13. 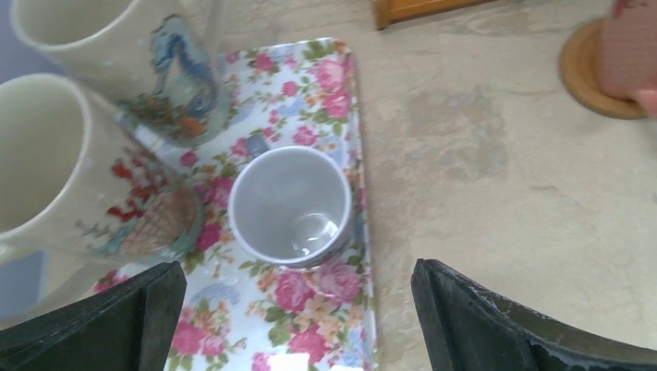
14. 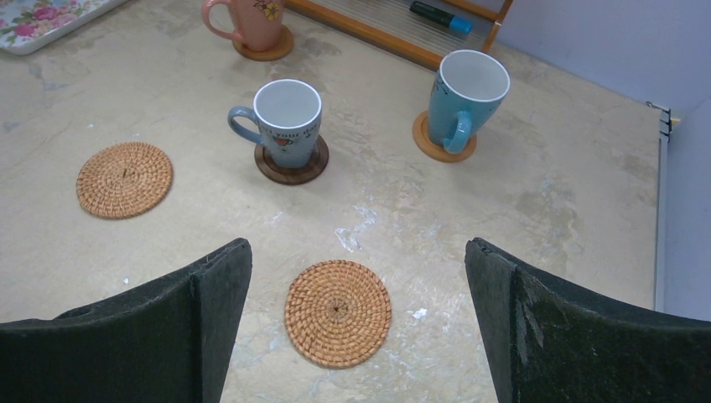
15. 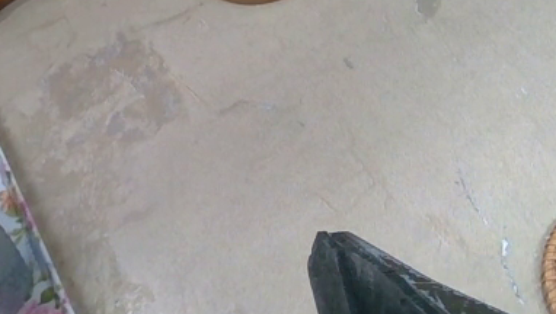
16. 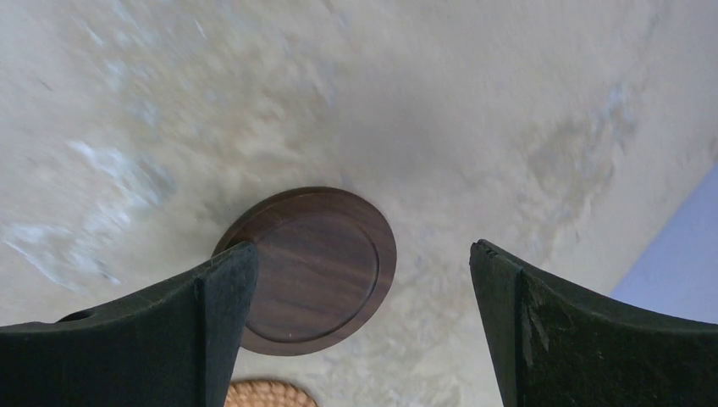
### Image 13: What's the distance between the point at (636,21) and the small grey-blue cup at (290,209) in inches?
9.4 inches or so.

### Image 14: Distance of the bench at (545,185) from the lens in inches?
The bench at (545,185) sits about 19.1 inches away.

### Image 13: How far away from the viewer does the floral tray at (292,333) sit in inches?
The floral tray at (292,333) sits about 10.9 inches away.

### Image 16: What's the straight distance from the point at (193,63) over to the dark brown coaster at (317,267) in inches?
About 3.8 inches apart.

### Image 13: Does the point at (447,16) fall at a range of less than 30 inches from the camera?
Yes.

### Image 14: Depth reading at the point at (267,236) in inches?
The point at (267,236) sits about 15.7 inches away.

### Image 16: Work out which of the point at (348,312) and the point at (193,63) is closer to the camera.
The point at (193,63), I think.

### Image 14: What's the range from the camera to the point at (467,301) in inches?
15.4 inches or so.

